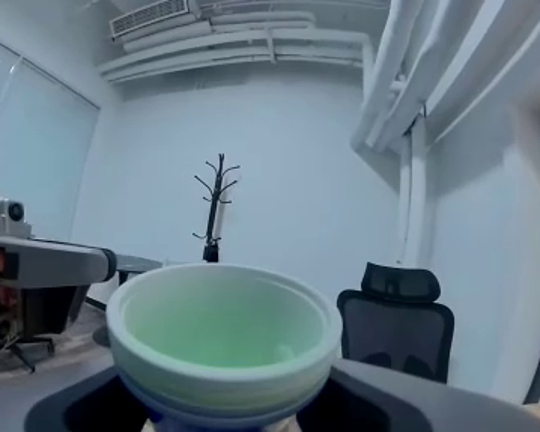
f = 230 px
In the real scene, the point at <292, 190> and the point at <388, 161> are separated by 2.9 feet, point to point.
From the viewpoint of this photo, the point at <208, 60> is 6.6 feet away.
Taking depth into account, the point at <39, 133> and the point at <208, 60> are 6.0 feet apart.
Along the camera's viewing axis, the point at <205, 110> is 7.3 feet out.
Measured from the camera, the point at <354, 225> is 6.0 feet away.
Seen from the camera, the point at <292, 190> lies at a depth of 6.4 feet.
